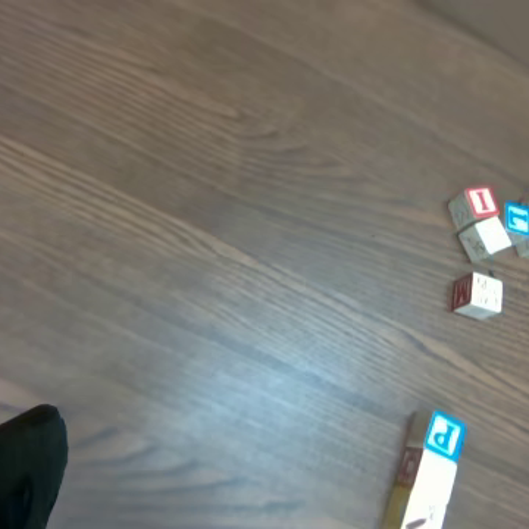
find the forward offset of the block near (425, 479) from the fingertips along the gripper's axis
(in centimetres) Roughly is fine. 17 cm more.
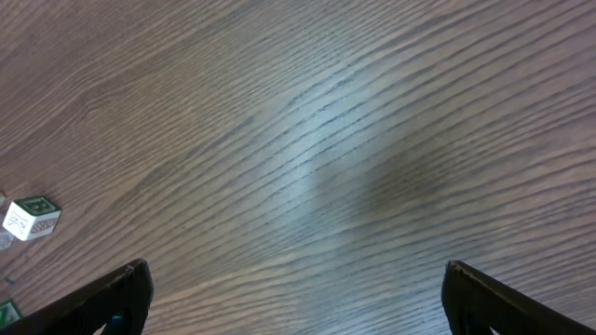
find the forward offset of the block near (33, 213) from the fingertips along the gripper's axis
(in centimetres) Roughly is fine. 17 cm more.
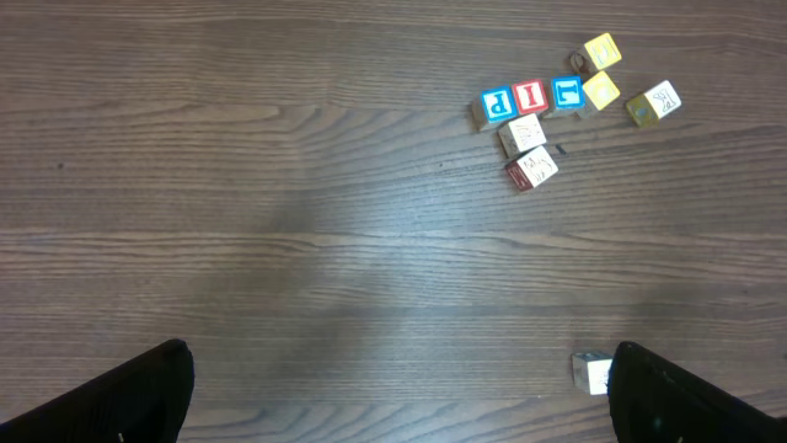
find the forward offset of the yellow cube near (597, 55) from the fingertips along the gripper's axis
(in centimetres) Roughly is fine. 35 cm more.
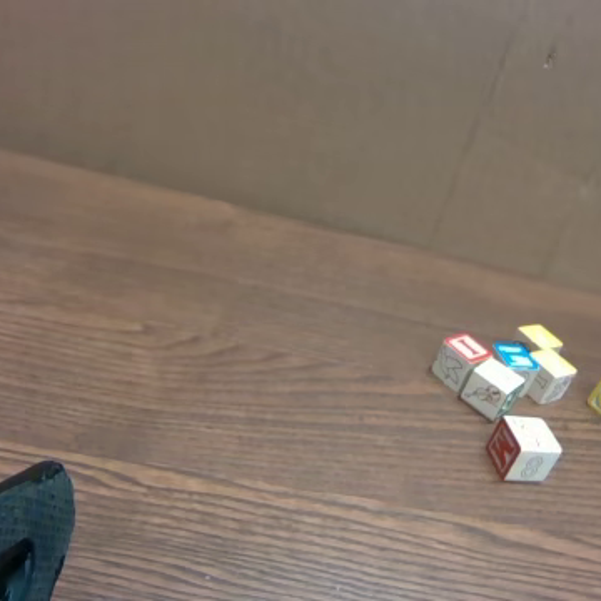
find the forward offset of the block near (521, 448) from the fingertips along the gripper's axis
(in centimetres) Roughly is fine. 19 cm more.
